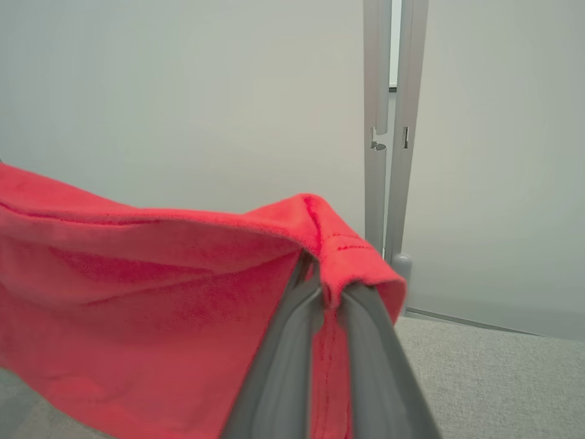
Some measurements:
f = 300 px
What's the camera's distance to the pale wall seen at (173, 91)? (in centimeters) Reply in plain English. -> About 56.7 cm.
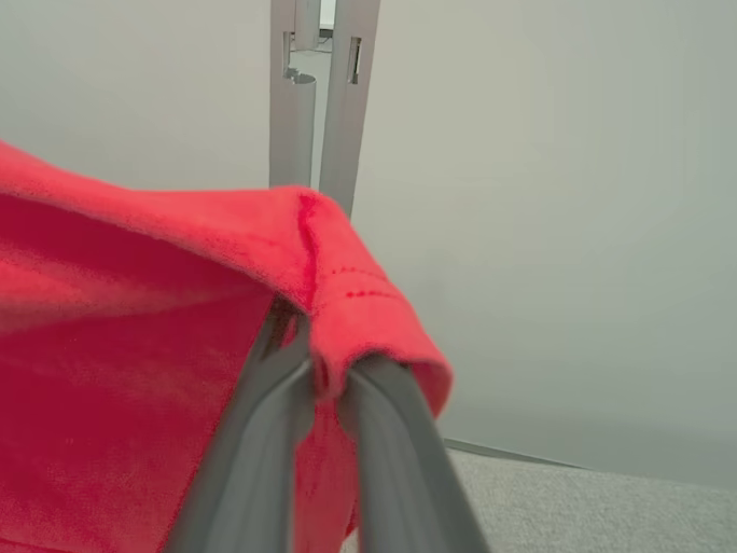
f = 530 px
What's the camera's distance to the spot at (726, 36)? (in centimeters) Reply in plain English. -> About 39.6 cm.
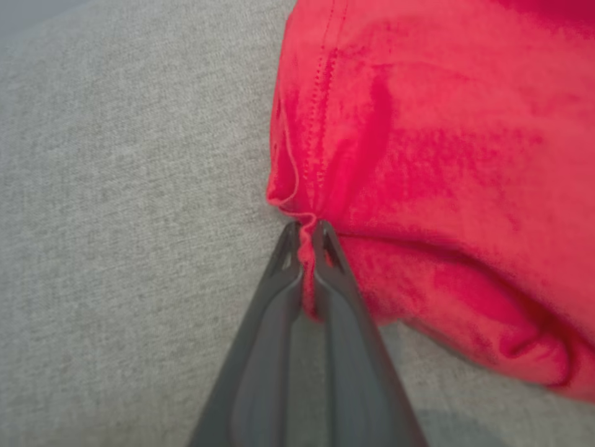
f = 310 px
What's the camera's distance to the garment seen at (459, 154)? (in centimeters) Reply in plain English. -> About 9.0 cm.
